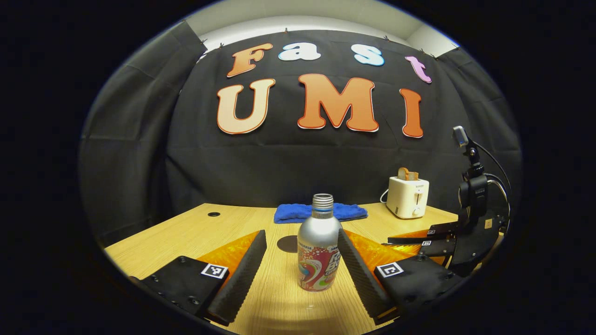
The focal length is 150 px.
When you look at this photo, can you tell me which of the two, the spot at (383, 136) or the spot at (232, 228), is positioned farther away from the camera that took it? The spot at (383, 136).
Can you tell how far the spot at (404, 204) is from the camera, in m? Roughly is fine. 0.43 m.
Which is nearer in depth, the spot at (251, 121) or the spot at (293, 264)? The spot at (293, 264).
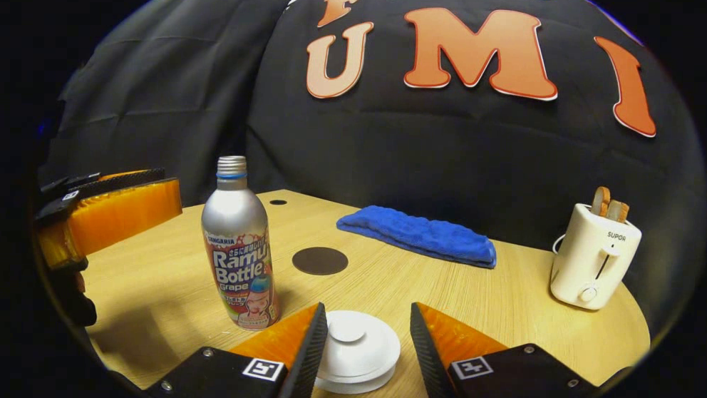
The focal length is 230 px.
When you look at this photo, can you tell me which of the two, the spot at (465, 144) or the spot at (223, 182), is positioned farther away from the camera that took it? The spot at (465, 144).
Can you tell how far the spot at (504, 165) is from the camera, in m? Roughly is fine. 0.41 m.
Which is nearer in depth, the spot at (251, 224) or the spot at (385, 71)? The spot at (251, 224).
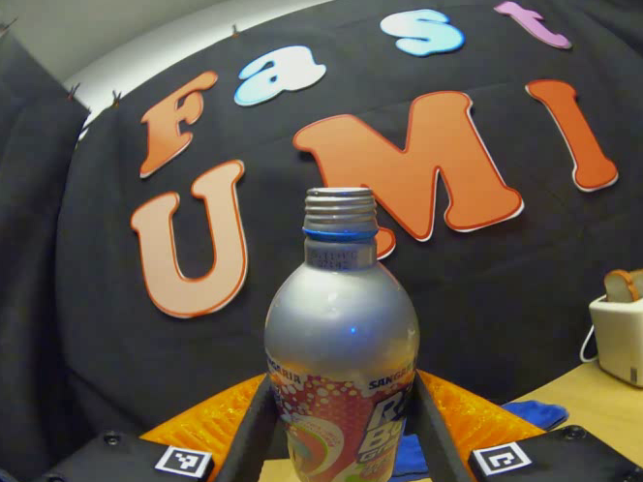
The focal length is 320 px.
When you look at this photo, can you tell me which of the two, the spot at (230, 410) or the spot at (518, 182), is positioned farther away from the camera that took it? The spot at (518, 182).
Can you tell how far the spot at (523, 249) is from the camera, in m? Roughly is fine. 0.46 m.
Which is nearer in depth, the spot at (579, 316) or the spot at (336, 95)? The spot at (579, 316).
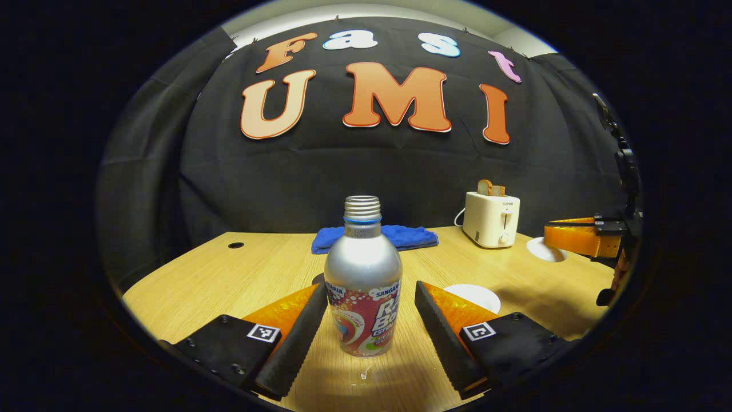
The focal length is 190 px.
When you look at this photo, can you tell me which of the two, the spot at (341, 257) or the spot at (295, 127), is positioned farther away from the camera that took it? The spot at (295, 127).
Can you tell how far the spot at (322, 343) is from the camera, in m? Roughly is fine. 0.16 m.
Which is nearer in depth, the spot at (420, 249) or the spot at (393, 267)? The spot at (393, 267).
